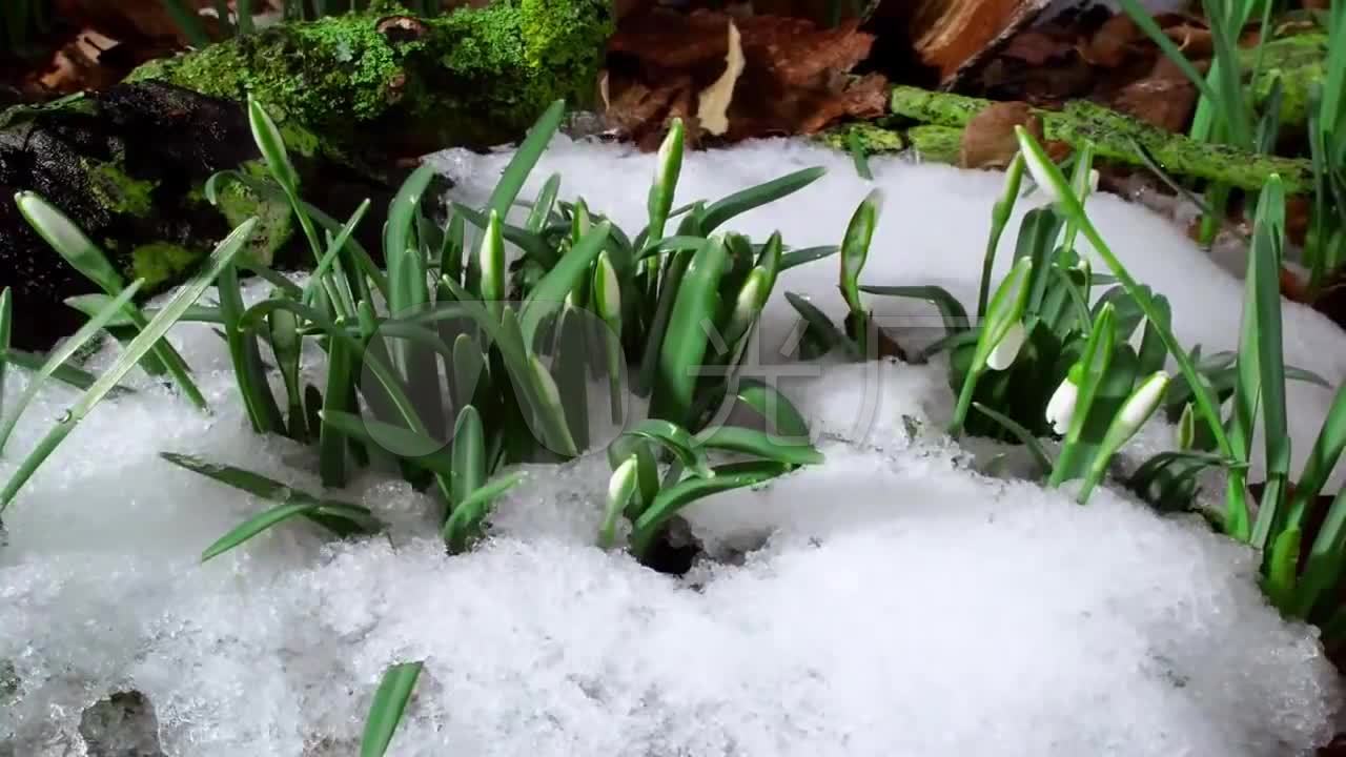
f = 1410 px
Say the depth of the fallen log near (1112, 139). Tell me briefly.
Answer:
About 18.3 in.
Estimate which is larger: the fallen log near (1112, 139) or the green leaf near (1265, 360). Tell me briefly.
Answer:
The fallen log, by longest dimension.
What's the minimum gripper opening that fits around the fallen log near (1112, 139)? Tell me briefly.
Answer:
Around 0.6 in across.
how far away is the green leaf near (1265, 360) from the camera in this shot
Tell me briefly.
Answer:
Estimated at 11.8 in.
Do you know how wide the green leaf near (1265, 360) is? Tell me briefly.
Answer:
Just about 0.4 in.
